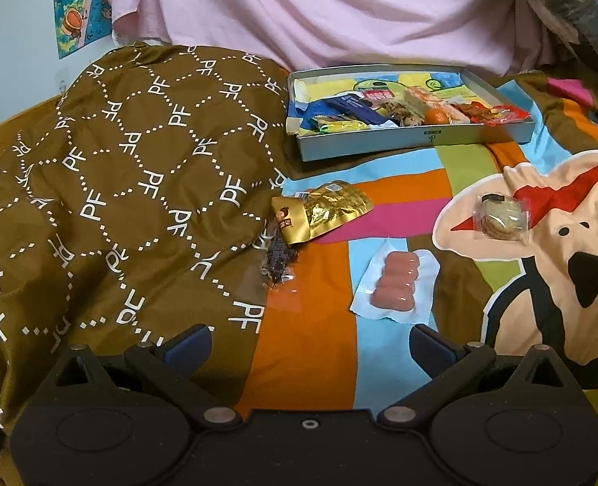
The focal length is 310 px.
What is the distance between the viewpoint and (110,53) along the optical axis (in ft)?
1.20

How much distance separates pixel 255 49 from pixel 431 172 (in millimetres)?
398

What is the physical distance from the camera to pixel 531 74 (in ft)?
1.19

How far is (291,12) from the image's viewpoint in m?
0.46

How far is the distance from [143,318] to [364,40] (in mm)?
556

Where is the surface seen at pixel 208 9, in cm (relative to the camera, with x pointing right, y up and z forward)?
(-17.6, 44.7, 44.3)

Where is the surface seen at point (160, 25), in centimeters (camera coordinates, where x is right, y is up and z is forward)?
(-29.7, 46.4, 48.1)

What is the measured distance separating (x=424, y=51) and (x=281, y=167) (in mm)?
394

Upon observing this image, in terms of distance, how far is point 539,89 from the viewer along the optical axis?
354mm

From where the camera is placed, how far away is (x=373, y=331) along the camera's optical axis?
0.22 metres

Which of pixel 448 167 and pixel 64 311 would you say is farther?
pixel 448 167

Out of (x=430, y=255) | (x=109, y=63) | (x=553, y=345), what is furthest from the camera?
(x=109, y=63)

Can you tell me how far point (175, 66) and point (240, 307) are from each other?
36.6 centimetres

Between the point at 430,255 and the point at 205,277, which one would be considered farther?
the point at 430,255

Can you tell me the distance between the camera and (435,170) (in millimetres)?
329

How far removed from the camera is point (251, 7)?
16.82 inches

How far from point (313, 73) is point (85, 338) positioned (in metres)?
0.53

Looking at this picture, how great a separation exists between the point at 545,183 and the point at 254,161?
36.7cm

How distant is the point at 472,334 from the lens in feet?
0.64

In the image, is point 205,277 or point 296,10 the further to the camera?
point 296,10

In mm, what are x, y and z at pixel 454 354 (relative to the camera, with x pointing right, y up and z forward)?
(54, -38, 91)

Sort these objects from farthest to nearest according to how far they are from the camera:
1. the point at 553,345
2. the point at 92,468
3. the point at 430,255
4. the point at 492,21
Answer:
the point at 492,21
the point at 430,255
the point at 553,345
the point at 92,468

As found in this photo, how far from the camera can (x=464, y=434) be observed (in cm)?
4.6
